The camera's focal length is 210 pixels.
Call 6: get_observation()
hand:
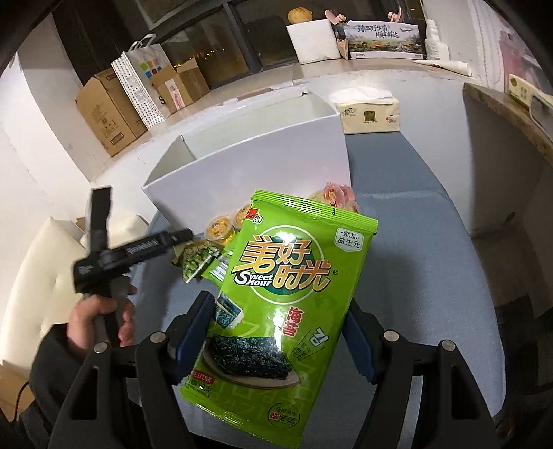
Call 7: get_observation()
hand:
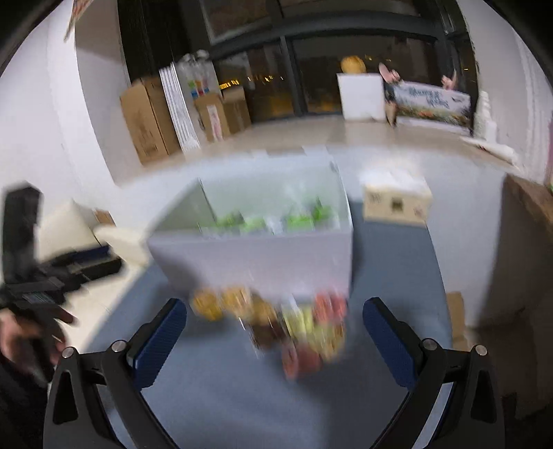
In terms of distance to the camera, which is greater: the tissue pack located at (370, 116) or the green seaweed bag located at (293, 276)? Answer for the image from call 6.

The tissue pack.

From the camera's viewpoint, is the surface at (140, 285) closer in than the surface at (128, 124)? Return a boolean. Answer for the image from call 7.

True

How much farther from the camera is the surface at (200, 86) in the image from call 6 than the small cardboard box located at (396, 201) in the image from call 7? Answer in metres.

0.402 metres.

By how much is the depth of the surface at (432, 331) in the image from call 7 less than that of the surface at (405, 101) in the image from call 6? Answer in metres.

0.170 metres.

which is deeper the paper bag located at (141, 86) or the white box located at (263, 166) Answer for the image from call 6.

The paper bag.

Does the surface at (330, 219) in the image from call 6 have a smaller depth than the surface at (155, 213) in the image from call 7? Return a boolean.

True

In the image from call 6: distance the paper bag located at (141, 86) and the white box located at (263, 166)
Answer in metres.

0.794 metres.

